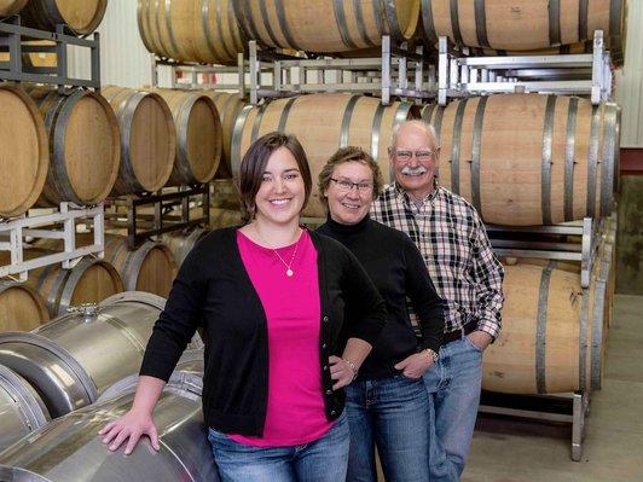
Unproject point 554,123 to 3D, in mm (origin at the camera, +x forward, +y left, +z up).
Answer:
(4476, -1264, 637)

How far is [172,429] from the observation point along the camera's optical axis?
2.16 meters

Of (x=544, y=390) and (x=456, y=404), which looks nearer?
(x=456, y=404)

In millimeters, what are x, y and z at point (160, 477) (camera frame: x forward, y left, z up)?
(2002, 394, -578)

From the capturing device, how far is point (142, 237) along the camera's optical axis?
5704 mm

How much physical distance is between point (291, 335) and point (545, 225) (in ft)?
10.1

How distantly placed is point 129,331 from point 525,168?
90.2 inches

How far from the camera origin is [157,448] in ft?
6.71

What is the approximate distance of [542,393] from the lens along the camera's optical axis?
4.75m

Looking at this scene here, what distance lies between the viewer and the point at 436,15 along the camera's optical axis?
15.9 ft

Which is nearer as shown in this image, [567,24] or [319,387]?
[319,387]

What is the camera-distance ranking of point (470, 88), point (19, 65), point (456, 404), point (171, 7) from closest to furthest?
point (456, 404)
point (19, 65)
point (470, 88)
point (171, 7)

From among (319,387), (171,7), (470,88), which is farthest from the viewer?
(171,7)

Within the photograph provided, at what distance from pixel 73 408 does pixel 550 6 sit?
3279 mm

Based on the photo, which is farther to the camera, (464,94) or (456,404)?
(464,94)

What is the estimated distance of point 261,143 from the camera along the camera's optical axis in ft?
7.01

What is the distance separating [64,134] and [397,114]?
1924 millimetres

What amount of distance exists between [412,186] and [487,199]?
164 cm

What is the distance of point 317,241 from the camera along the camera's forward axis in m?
2.28

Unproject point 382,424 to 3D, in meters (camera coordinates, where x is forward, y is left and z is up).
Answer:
(2.73, -0.20, -0.61)

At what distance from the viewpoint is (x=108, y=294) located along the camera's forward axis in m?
5.04

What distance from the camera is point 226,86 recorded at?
8289mm

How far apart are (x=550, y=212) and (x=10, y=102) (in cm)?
292
